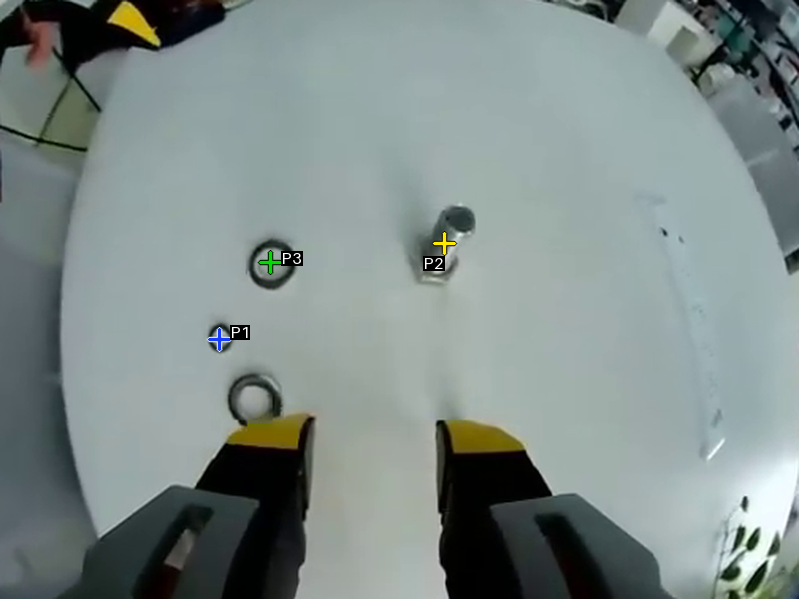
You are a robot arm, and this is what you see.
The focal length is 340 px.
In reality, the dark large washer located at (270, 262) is 3 cm wide.
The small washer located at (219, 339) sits 20 cm from the camera.
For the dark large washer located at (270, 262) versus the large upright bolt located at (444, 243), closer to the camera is the large upright bolt.
